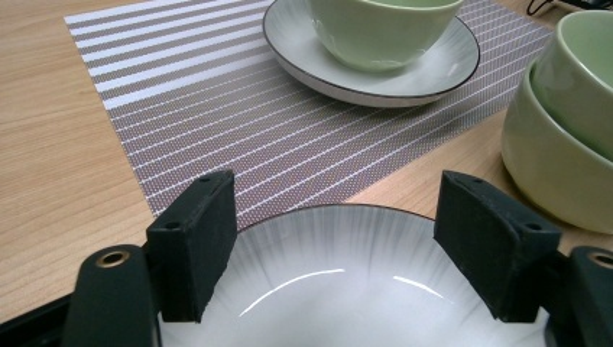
Measured from the camera, the spot at (64, 281) is 15.1 centimeters away.
By my estimate, the spot at (139, 19) is 30.2 centimeters from the camera.
The spot at (255, 83) appears at a camera distance of 25.6 centimeters.
Of the spot at (424, 18) and the spot at (106, 210), the one sitting further away is the spot at (424, 18).
In camera coordinates, the spot at (81, 161) has a depth of 19.5 centimeters.
Relative to the camera, the spot at (28, 159) sits at a depth of 19.3 centimeters.
